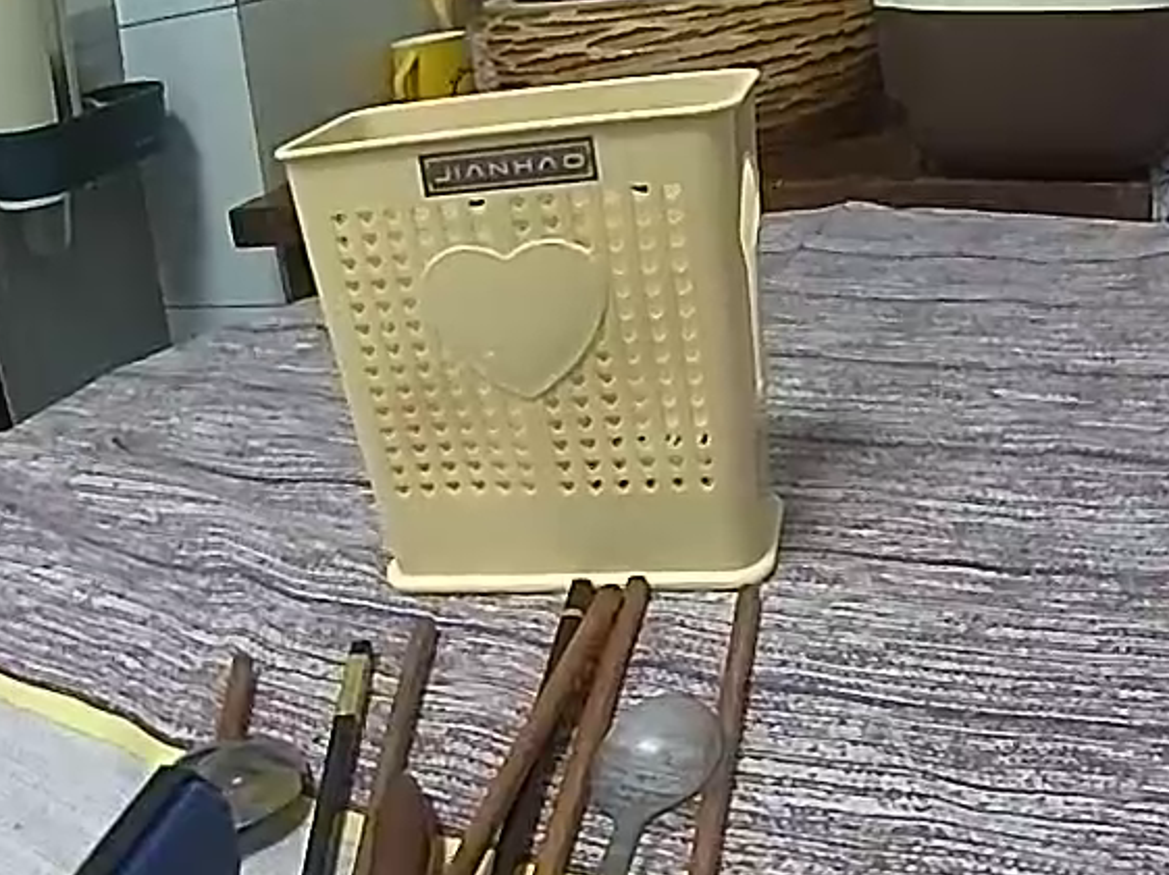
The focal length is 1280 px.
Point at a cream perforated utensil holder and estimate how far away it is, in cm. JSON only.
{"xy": [548, 364], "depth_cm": 38.2}
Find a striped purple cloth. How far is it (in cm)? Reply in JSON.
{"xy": [1161, 522], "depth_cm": 41.4}
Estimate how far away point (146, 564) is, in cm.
45.5
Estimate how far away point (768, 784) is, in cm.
31.4
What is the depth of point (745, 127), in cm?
36.7
